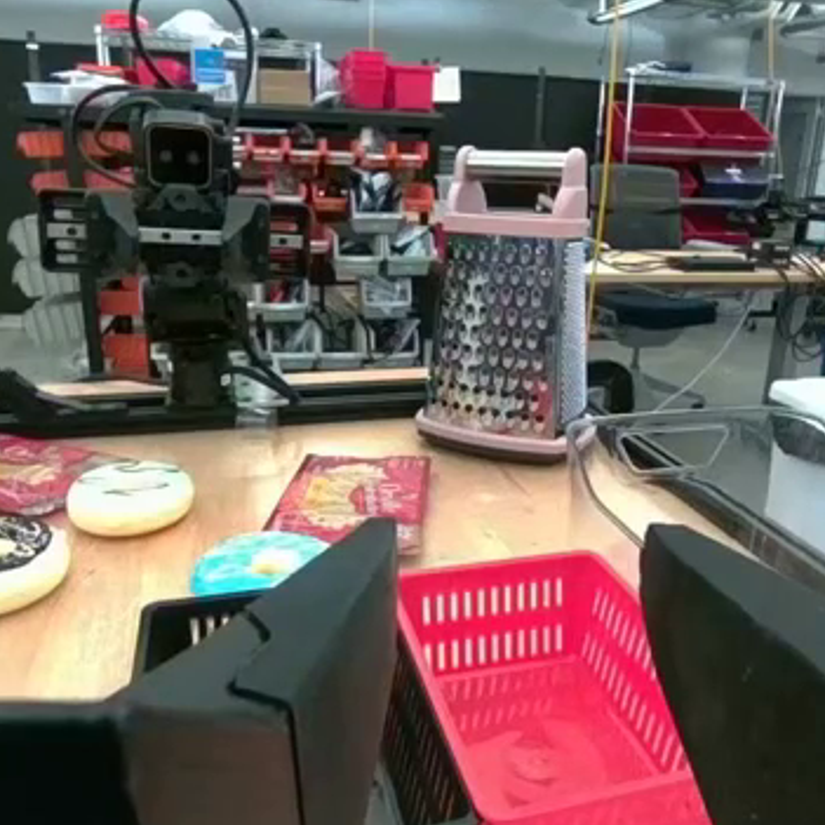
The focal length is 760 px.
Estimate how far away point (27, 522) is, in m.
0.465
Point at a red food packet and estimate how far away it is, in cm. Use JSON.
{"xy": [341, 492], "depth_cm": 58.3}
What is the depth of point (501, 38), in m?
4.671
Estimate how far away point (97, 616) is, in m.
0.426
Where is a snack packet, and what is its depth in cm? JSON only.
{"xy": [8, 473], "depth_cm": 56.5}
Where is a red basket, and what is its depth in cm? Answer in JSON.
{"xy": [734, 130], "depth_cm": 459.0}
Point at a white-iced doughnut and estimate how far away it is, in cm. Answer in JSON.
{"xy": [135, 494], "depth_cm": 51.5}
